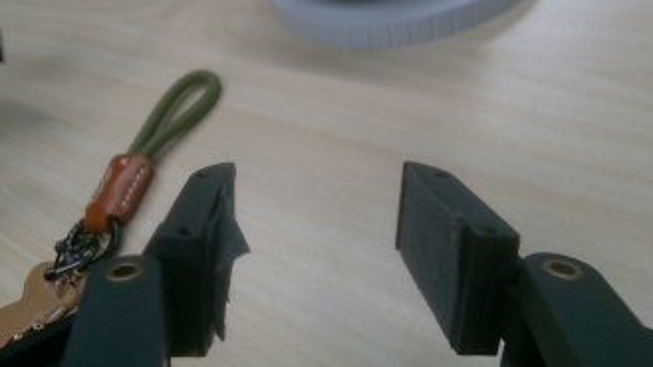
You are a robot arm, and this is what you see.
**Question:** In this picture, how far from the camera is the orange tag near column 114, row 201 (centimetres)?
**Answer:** 20.3 cm.

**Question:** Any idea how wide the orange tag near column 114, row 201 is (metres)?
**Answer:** 0.020 m.

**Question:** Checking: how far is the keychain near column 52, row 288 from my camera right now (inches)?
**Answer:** 7.3 in.

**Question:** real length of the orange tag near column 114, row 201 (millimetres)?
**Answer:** 42 mm.

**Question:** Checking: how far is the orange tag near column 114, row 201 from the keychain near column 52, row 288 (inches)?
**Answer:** 1.8 in.

